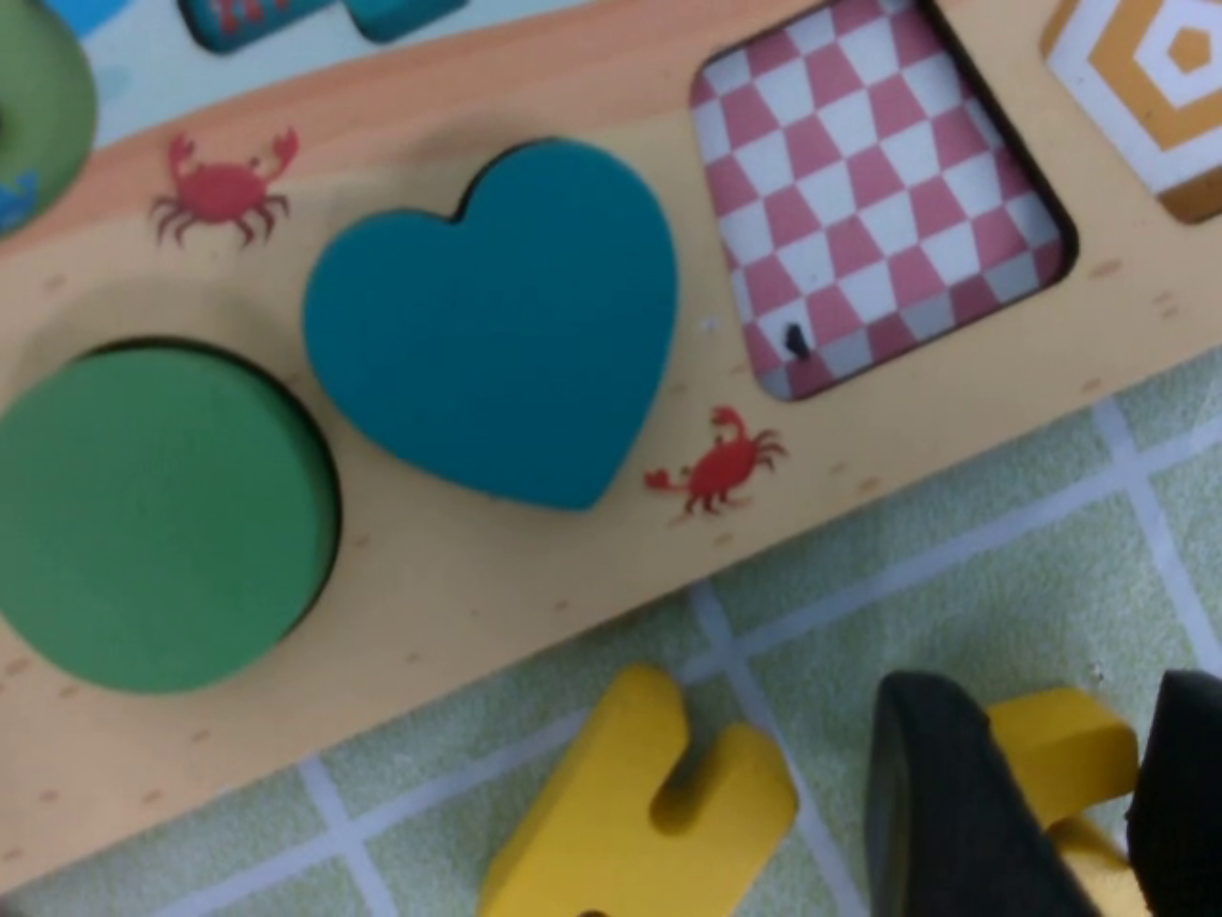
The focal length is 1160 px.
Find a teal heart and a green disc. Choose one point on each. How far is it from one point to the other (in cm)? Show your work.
Teal heart: at (499, 325), depth ≈ 10.8 cm
Green disc: at (155, 518), depth ≈ 11.0 cm
Offset across the image ≈ 3.7 cm
Depth offset = 11.0 − 10.8 = 0.2 cm
Total distance = √(offset across the image² + depth offset²) = √(3.7² + 0.2²) = 3.7 cm
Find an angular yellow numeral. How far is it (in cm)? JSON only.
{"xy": [640, 812], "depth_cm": 11.6}
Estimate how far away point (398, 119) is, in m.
0.112
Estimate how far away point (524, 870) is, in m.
0.115
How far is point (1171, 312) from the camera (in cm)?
11.5
